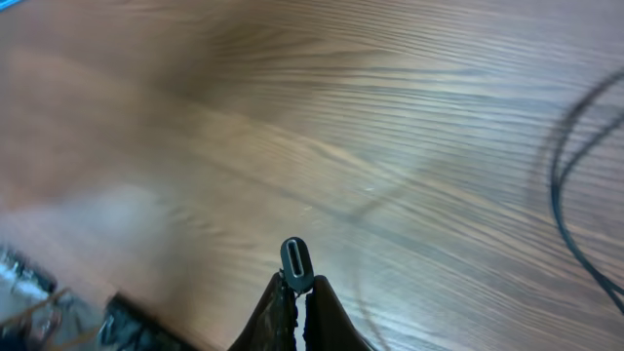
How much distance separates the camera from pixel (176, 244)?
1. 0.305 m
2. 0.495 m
2. 0.495 m
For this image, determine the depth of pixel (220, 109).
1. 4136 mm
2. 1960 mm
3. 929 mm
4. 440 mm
4. 440 mm
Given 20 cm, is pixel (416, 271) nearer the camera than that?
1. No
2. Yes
1. No
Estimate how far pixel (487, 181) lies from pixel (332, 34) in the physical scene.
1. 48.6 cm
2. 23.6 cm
2. 23.6 cm
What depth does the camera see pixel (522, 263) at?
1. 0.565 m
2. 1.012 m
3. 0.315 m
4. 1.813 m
3. 0.315 m
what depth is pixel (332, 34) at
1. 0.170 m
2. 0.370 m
2. 0.370 m
